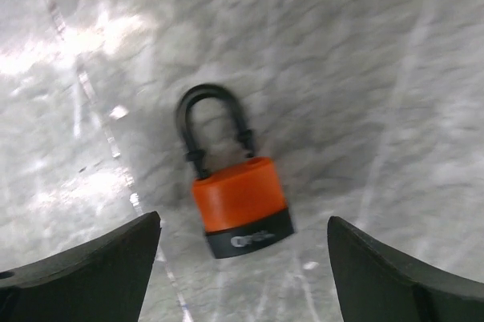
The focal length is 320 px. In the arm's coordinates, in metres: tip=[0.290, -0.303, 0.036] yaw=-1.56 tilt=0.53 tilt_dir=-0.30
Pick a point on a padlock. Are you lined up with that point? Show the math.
Padlock: at (241, 202)
Where the gripper would land: (241, 216)
Error right in the picture ~ 0.000 m
Error up in the picture ~ 0.007 m
Picture right, in the arm's axes = (cos(yaw), sin(yaw)) = (cos(-1.56), sin(-1.56)) = (0.011, -1.000)
Picture up, in the arm's axes = (-sin(yaw), cos(yaw)) = (1.000, 0.011)
Move = error right * picture right + error up * picture up = 0.000 * (0.011, -1.000) + 0.007 * (1.000, 0.011) = (0.007, 0.000) m
Goal = tip + move = (0.290, -0.303) + (0.007, 0.000) = (0.297, -0.303) m
Length of the move = sqrt(0.007**2 + 0.000**2) = 0.007 m
Lined up (within 0.02 m)? 0.007 < 0.02, so yes
